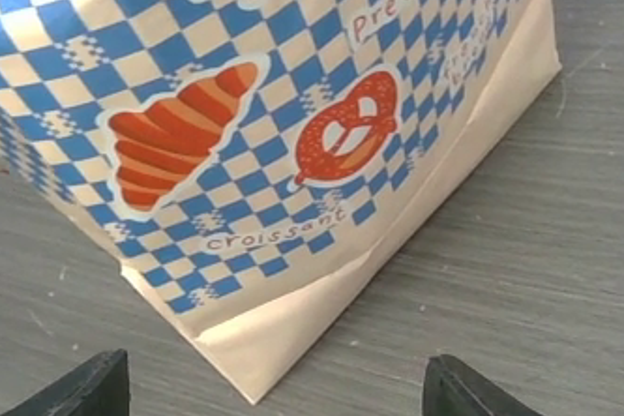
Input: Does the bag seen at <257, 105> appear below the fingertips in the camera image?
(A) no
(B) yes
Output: A
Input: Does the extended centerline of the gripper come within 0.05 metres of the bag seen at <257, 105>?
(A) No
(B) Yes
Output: B
